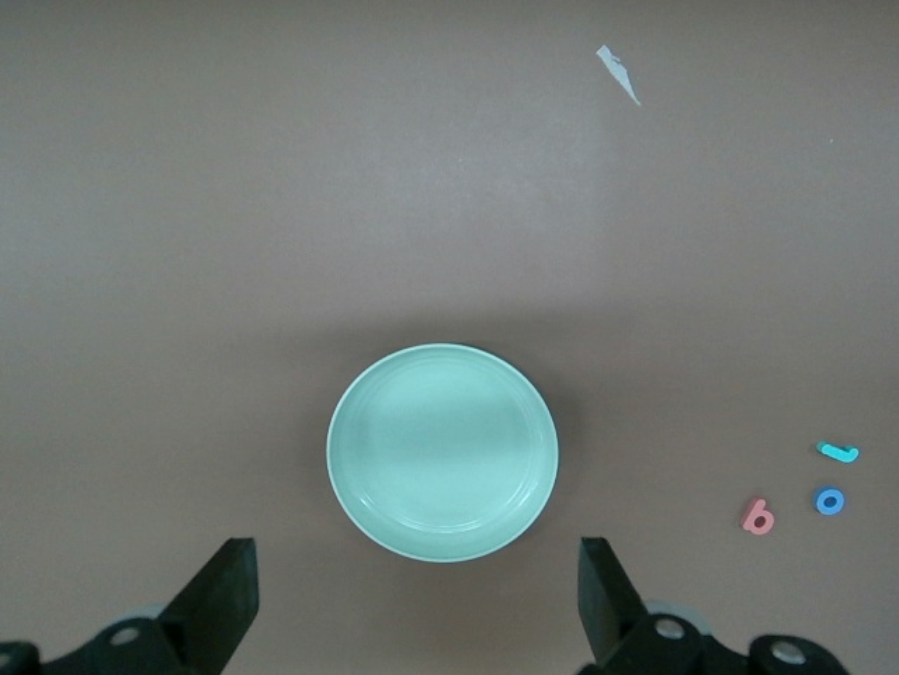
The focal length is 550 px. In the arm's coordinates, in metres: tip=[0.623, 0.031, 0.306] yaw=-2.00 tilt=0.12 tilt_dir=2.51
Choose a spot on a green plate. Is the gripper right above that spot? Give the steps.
Green plate: at (444, 446)
Where the gripper would land: (449, 345)
Offset right in the picture ≈ -0.007 m
Offset up in the picture ≈ -0.096 m
Picture right, in the arm's axes = (cos(yaw), sin(yaw)) = (cos(-2.00), sin(-2.00)) = (-0.416, -0.909)
Picture up, in the arm's axes = (-sin(yaw), cos(yaw)) = (0.909, -0.416)
Move = offset right × picture right + offset up × picture up = -0.007 × (-0.416, -0.909) + (-0.096) × (0.909, -0.416) = (-0.084, 0.046) m
New position = tip + move = (0.623, 0.031) + (-0.084, 0.046) = (0.539, 0.077) m
Length of the move = √((-0.084)² + 0.046²) = 0.096 m
Lined up (within 0.02 m)? 0.096 ≥ 0.02, so no
